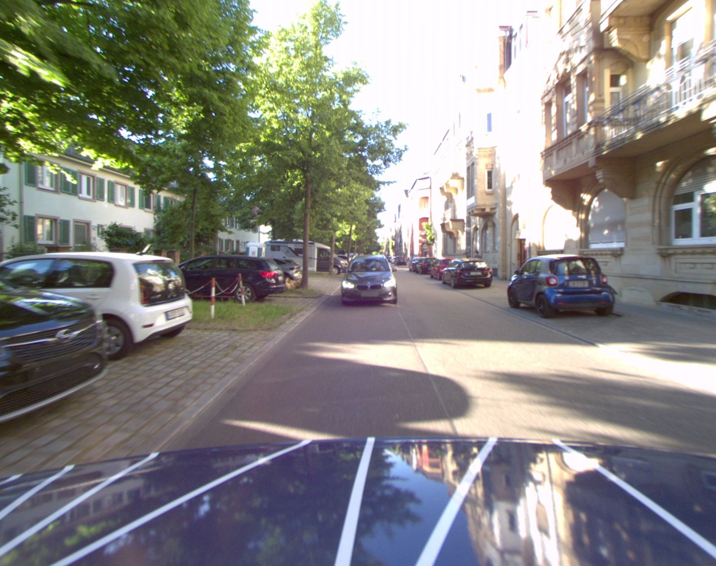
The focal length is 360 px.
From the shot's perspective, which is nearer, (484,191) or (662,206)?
(662,206)

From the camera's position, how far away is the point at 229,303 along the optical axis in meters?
11.0

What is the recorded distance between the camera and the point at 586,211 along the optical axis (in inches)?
486

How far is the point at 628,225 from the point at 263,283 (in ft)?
36.3

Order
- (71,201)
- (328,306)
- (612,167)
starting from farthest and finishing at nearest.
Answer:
(71,201) > (328,306) > (612,167)

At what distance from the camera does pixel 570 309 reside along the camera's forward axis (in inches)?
327

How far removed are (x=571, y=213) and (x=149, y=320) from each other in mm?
13460

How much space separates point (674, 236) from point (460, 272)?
8544 mm

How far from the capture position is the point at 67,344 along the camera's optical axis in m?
3.57

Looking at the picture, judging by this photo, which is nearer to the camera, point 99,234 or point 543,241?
point 543,241

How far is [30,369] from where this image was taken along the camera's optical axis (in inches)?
122

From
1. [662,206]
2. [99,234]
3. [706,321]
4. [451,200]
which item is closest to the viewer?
[706,321]

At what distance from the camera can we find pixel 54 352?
11.1 feet

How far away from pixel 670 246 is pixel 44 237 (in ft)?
83.6

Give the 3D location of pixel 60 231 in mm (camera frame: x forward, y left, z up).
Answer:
(19102, 15296, 2717)

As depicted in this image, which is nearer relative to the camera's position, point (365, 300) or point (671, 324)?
point (671, 324)

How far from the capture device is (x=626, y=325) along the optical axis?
26.4ft

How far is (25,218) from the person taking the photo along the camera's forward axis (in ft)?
56.5

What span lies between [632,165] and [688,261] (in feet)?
10.3

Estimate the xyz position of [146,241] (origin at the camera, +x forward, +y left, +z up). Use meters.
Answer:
(20.44, 11.68, 2.36)

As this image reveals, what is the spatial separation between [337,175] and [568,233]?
9.03 metres

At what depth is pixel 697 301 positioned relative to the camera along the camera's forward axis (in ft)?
26.0

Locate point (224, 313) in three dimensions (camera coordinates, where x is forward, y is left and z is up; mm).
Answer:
(8543, 3046, -665)
